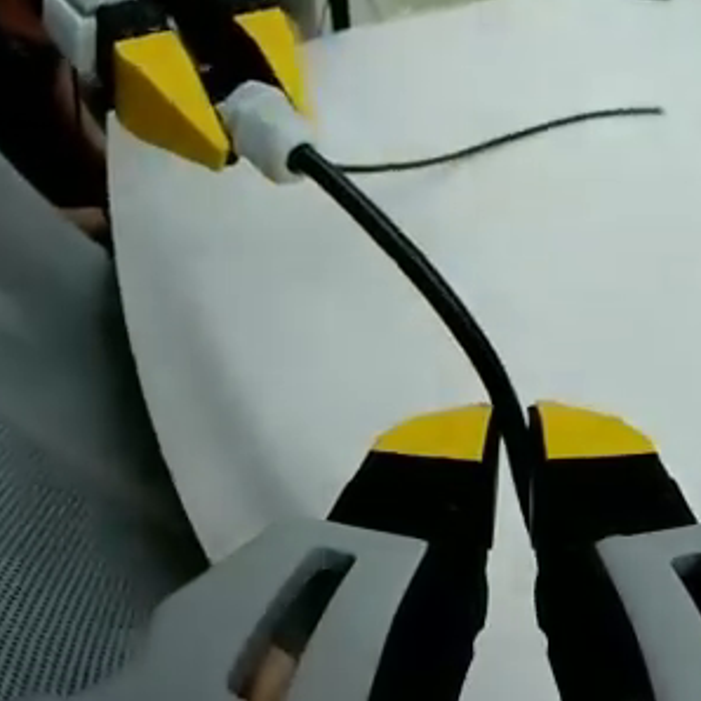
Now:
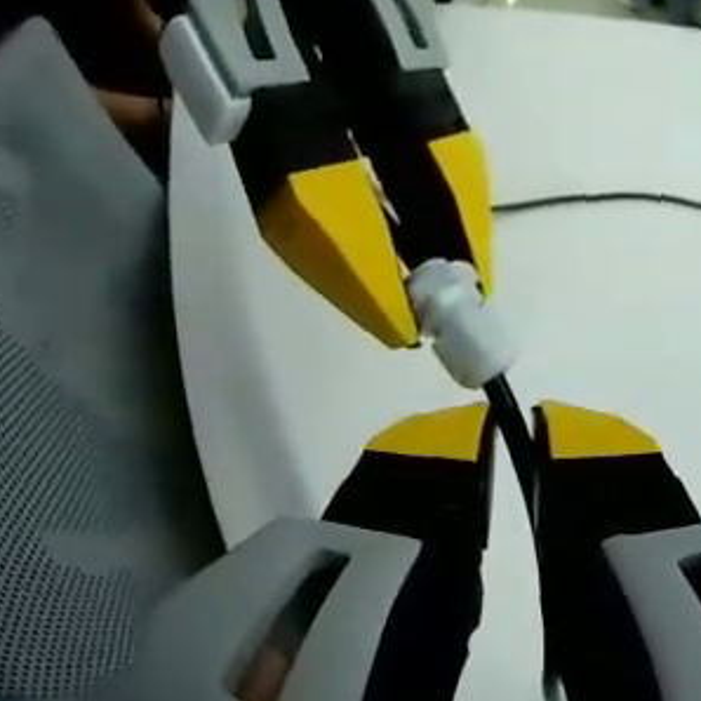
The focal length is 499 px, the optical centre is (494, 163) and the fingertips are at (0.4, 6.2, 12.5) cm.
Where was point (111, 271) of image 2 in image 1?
[70, 335]
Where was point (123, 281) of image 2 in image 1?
[83, 344]
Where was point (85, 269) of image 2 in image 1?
[45, 336]
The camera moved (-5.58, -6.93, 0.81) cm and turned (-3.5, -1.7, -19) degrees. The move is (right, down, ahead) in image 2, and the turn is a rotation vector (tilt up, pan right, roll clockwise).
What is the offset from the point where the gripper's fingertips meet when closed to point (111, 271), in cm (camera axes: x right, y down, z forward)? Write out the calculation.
Match in image 1: (70, 335)
Lens distortion: too large to triangulate
Estimated depth ≈ 23.4 cm
Right of the camera ≈ -23.5 cm
Down from the camera ≈ 6.7 cm
Offset = (right, down, depth) − fingertips = (-23.5, 6.7, 23.4) − (0.4, 6.2, 12.5) = (-23.9, 0.5, 10.9) cm
If I closed now, would that point be between the fingertips? no
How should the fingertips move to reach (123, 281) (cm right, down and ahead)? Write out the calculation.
Match in image 1: (83, 344)
Lens distortion: too large to triangulate
Estimated depth ≈ 24.1 cm
Right of the camera ≈ -23.1 cm
Down from the camera ≈ 7.3 cm
Offset = (right, down, depth) − fingertips = (-23.1, 7.3, 24.1) − (0.4, 6.2, 12.5) = (-23.5, 1.1, 11.6) cm
If I closed now, would that point be between the fingertips? no
